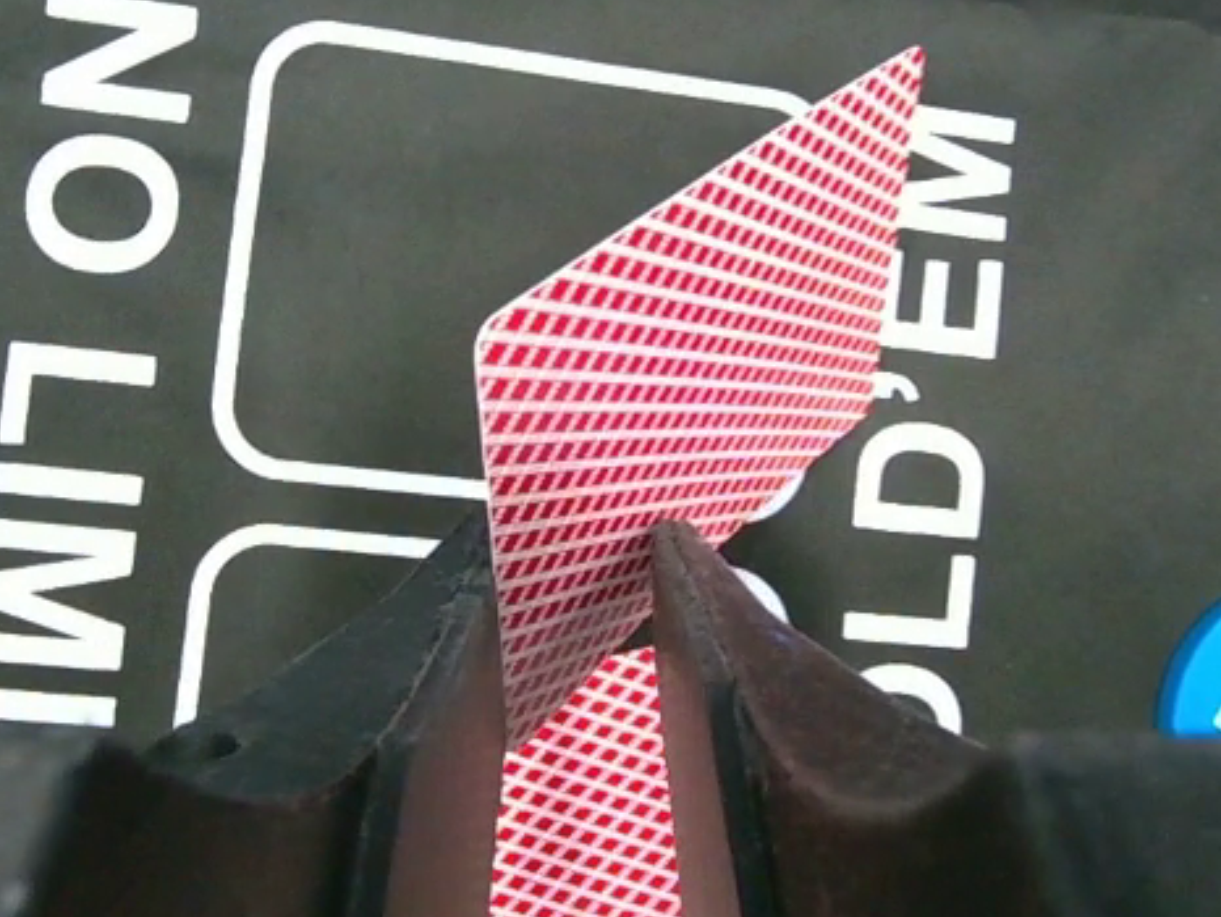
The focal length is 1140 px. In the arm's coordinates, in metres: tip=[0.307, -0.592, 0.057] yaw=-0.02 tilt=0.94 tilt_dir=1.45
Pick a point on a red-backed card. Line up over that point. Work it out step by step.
Red-backed card: at (700, 355)
Spot straight below the gripper: (579, 538)
Offset right in the image ≈ 0.013 m
Offset up in the image ≈ 0.023 m
Image right, in the arm's axes = (cos(yaw), sin(yaw)) = (cos(-0.02), sin(-0.02)) = (1.000, -0.020)
Image up, in the arm's axes = (-sin(yaw), cos(yaw)) = (0.020, 1.000)
Move = offset right × image right + offset up × image up = 0.013 × (1.000, -0.020) + 0.023 × (0.020, 1.000) = (0.013, 0.023) m
Goal = tip + move = (0.307, -0.592) + (0.013, 0.023) = (0.320, -0.569) m
Distance to move = √(0.013² + 0.023²) = 0.026 m
Lined up before the move (within 0.02 m)? 0.026 ≥ 0.02, so no
